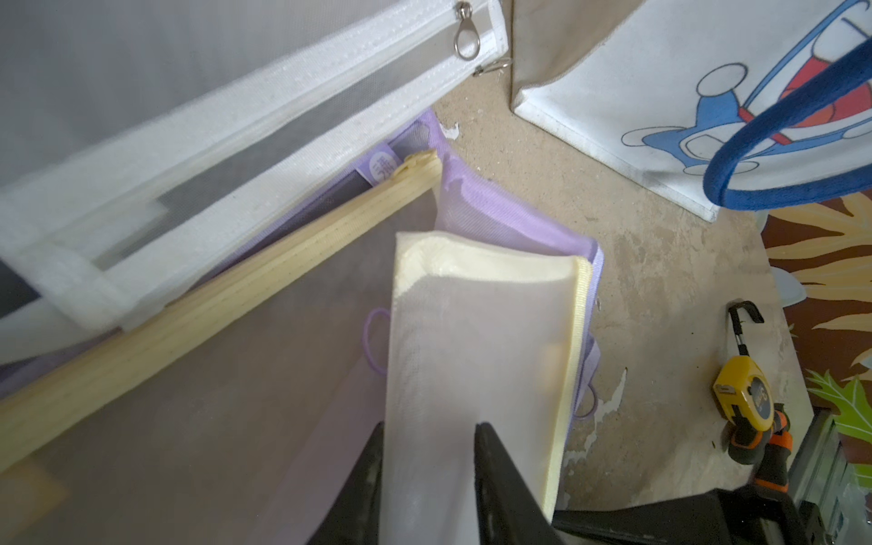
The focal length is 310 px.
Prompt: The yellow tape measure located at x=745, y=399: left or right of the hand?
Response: right

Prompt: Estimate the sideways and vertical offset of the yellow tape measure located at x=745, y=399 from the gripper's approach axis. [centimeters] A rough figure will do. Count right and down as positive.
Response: 28, 13

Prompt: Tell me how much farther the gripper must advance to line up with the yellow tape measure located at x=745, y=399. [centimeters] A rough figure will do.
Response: 13

